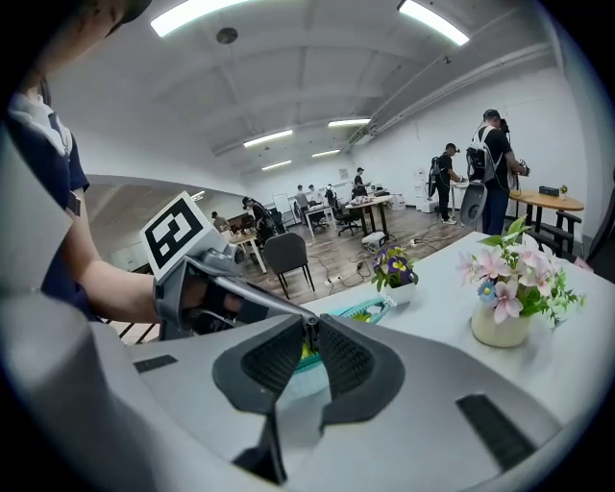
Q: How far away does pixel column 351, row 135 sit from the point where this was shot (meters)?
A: About 4.554 m.
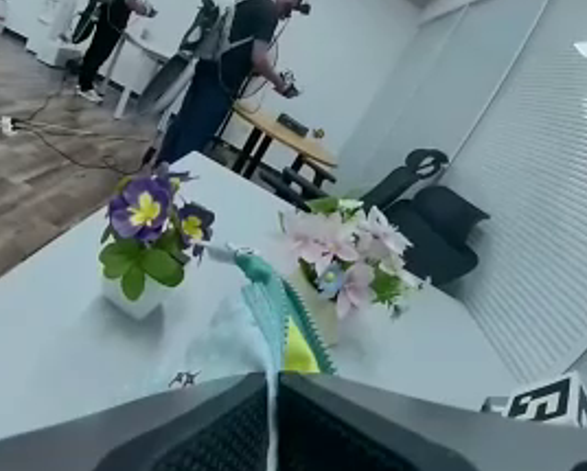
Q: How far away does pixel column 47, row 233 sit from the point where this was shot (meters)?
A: About 1.274 m.
